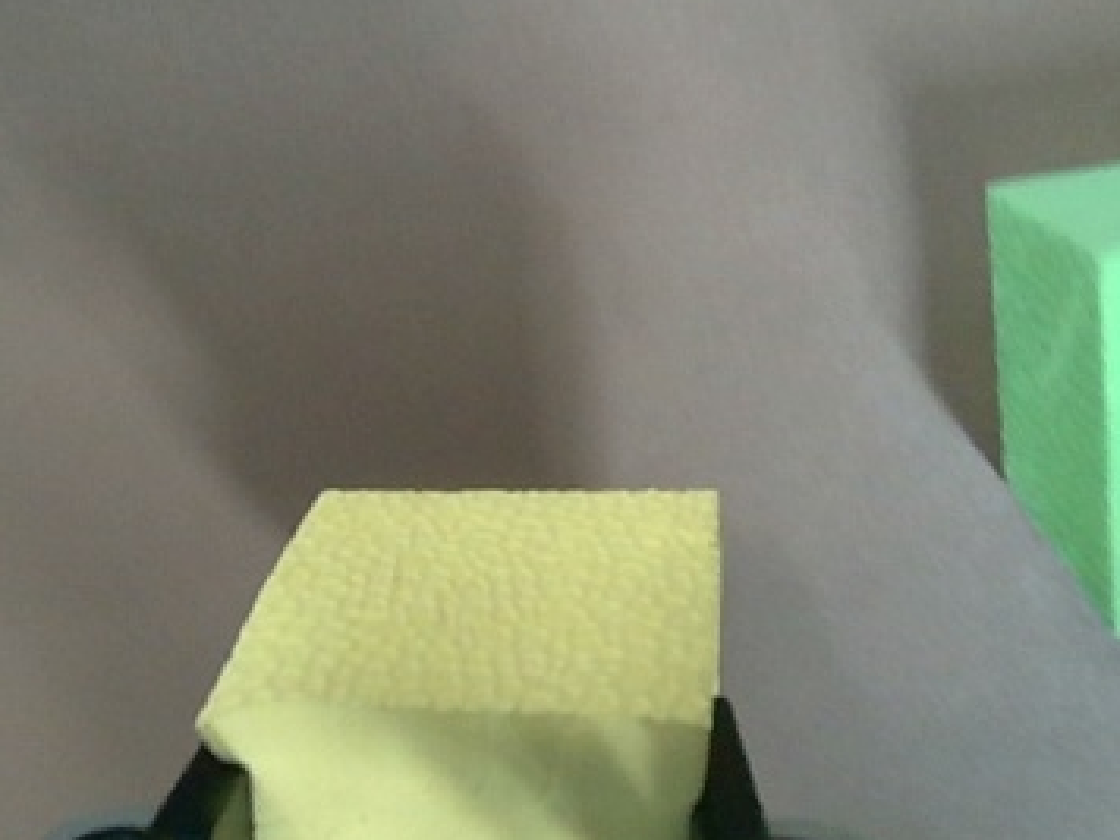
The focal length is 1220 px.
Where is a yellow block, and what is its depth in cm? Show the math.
Position in the image: (460, 703)
Opposite edges: (253, 784), (700, 784)
Apparent size = 700 - 253 = 447 px
True size ≈ 4.8 cm
Distance = focal length * true size / apparent size = 1220 * 4.8 / 447 = 13.1 cm
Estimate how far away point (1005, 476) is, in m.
0.241
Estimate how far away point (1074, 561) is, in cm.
19.9
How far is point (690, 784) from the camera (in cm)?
12.8
